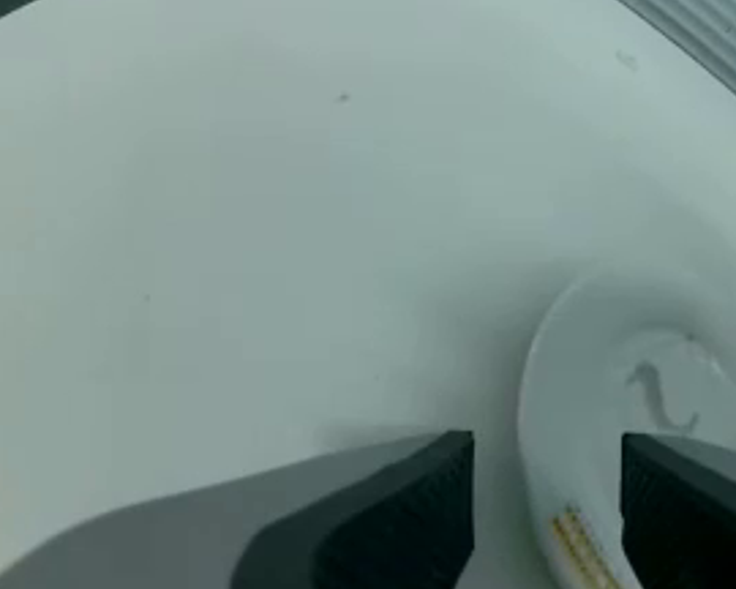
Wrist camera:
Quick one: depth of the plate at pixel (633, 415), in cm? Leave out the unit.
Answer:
13.1
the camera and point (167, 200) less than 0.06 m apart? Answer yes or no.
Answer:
No
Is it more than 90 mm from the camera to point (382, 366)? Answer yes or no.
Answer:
Yes
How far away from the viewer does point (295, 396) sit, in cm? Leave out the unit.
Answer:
12.6
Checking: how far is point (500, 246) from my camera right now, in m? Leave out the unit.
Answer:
0.159
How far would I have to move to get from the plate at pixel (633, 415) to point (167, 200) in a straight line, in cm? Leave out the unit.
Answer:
18.4
